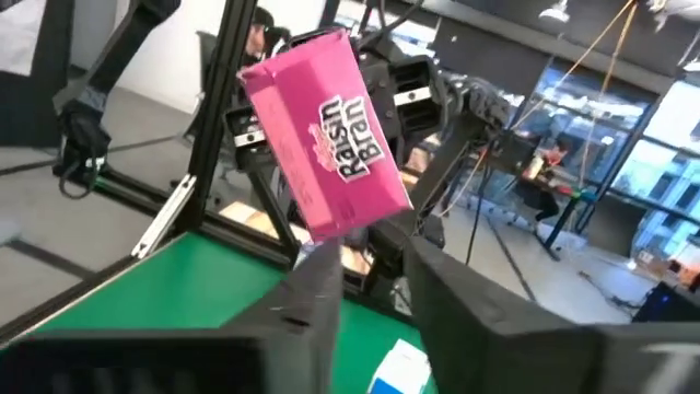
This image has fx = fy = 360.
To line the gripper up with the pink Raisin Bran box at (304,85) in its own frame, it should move 3 cm left and 5 cm up.
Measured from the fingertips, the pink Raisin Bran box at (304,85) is 6 cm away.
